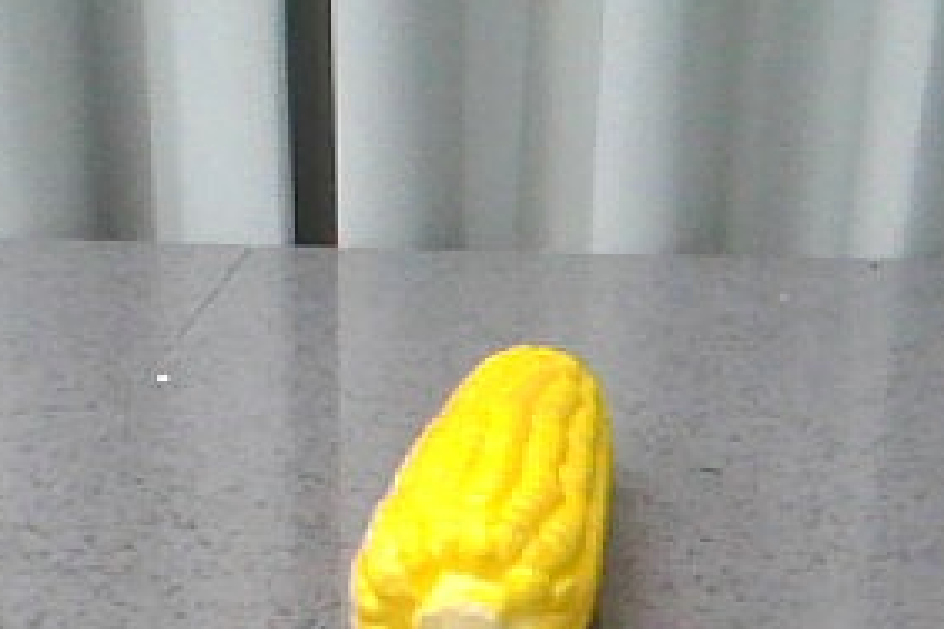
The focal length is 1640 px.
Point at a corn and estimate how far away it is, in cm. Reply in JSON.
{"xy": [483, 550], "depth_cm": 32.2}
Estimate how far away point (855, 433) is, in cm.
50.8
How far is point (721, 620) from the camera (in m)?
0.386
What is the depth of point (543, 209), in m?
0.745
